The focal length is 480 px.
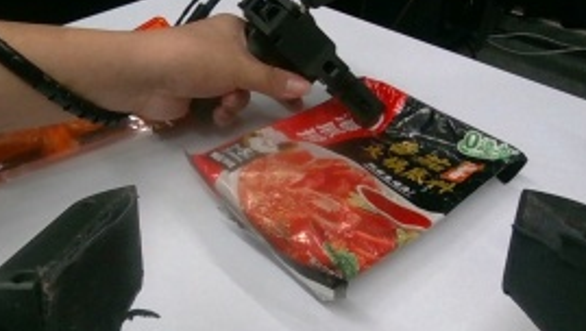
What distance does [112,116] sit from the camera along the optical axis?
0.33 m

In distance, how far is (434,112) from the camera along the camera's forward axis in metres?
0.38

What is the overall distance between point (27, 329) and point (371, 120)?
0.34 m

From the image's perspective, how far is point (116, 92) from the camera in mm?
318

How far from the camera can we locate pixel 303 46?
13.12 inches

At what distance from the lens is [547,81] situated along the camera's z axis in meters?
1.73

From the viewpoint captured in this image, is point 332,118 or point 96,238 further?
point 332,118

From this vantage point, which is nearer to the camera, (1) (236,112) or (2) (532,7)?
(1) (236,112)

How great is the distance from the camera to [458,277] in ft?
0.95

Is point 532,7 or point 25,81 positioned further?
point 532,7

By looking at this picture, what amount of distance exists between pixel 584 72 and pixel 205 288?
6.308ft

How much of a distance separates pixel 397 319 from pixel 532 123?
0.25 metres

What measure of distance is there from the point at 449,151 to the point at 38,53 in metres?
0.29

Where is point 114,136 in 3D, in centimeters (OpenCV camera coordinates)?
(-14.9, -2.4, 39.0)

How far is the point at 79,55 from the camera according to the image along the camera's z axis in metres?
0.30

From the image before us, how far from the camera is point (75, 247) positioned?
0.07 metres

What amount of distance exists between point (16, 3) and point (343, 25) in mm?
867

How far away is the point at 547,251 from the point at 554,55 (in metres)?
2.09

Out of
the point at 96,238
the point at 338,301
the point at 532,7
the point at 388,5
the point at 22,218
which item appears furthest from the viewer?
the point at 532,7

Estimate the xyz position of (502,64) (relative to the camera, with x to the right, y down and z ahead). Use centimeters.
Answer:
(78.7, -38.0, 183.6)

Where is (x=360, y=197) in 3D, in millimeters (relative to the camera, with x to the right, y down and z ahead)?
(42, 20, 294)

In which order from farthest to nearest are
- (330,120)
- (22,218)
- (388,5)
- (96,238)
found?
(388,5)
(330,120)
(22,218)
(96,238)

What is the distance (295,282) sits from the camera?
285mm
